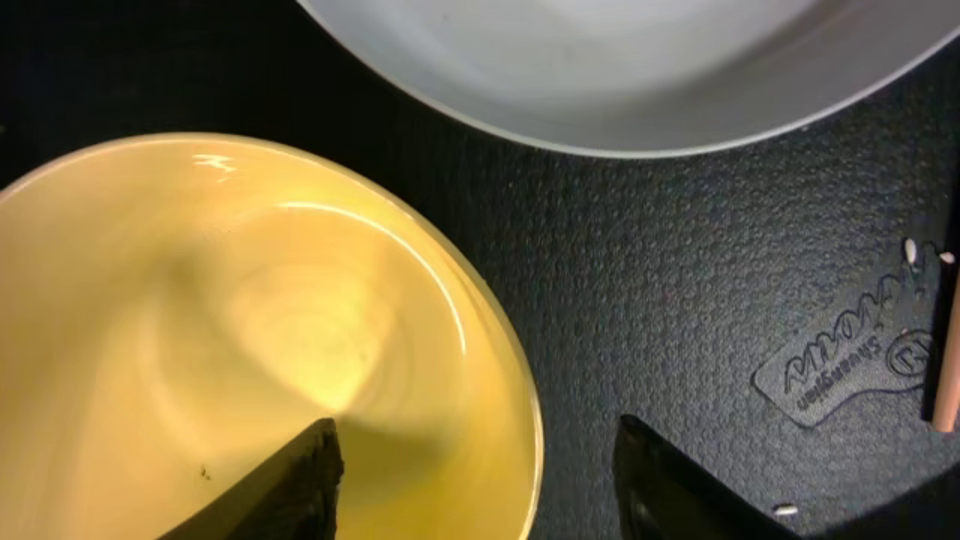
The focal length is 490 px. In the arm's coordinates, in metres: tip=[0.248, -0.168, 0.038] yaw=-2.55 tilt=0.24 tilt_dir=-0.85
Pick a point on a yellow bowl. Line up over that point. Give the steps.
Yellow bowl: pixel (242, 300)
Spot straight below the gripper: (481, 370)
Error right in the image ~ -0.067 m
Error up in the image ~ 0.016 m
Image right, in the arm's axes = (cos(yaw), sin(yaw)) = (cos(-2.55), sin(-2.55)) = (-0.830, -0.558)
Image up, in the arm's axes = (-sin(yaw), cos(yaw)) = (0.558, -0.830)
Move = error right * image right + error up * image up = -0.067 * (-0.830, -0.558) + 0.016 * (0.558, -0.830) = (0.065, 0.024) m
New position = tip + move = (0.248, -0.168) + (0.065, 0.024) = (0.313, -0.144) m
Length of the move = sqrt(0.065**2 + 0.024**2) = 0.069 m
Lined up before the move (within 0.02 m)? 0.069 >= 0.02, so no
